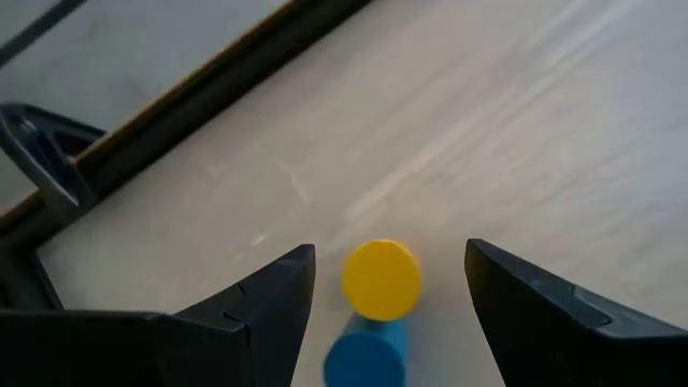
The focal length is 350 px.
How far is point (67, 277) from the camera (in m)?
0.209
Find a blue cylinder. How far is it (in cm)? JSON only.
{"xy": [367, 356], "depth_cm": 12.3}
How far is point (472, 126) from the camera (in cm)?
18.7
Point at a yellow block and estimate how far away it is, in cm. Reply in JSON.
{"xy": [381, 275], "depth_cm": 12.4}
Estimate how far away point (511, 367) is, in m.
0.080
